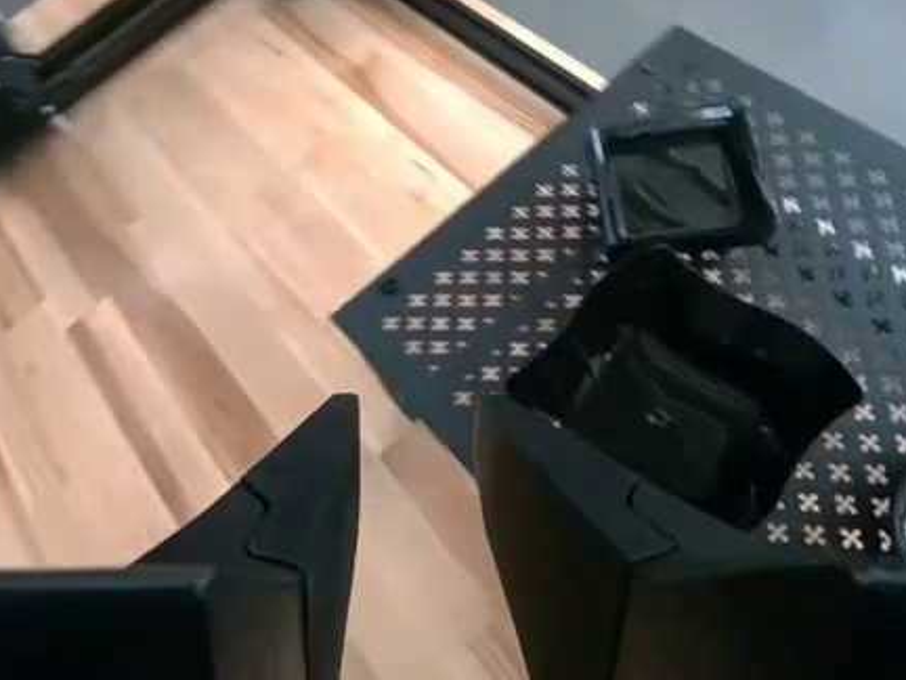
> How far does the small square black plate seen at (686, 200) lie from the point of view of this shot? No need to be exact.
Close to 0.28 m.
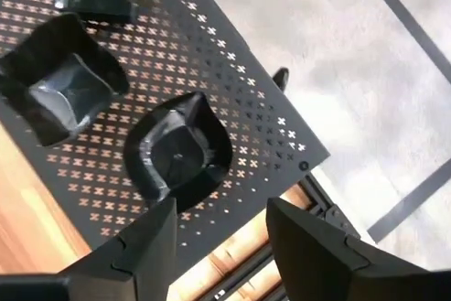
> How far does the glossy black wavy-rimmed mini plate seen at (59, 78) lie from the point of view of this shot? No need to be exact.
Close to 0.26 m.
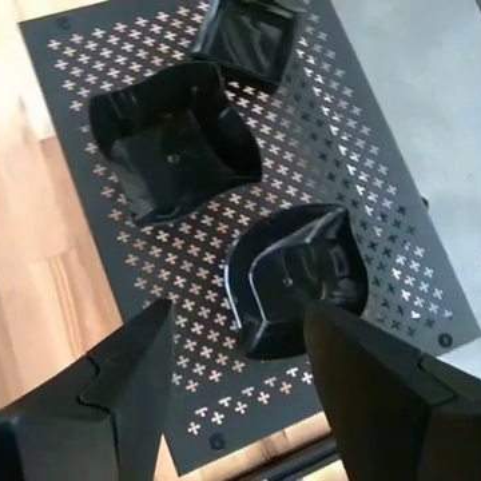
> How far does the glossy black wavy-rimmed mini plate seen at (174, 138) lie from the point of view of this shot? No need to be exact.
Close to 0.29 m.
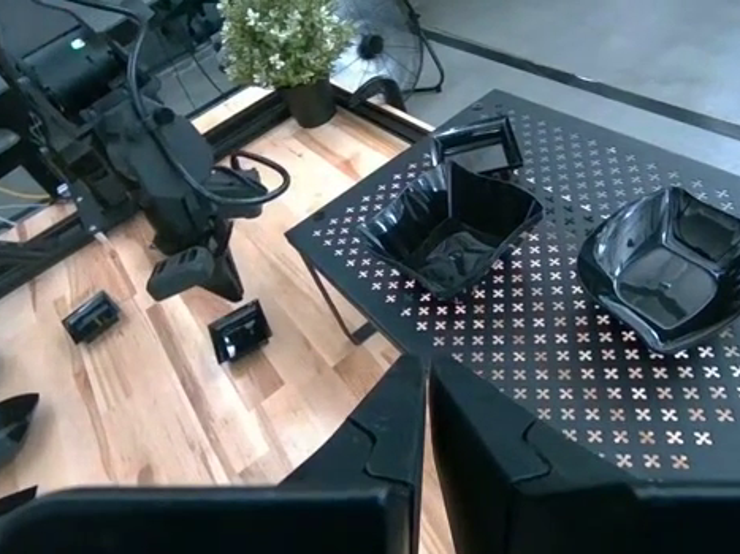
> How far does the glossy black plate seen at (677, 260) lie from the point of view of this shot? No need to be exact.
Close to 0.28 m.
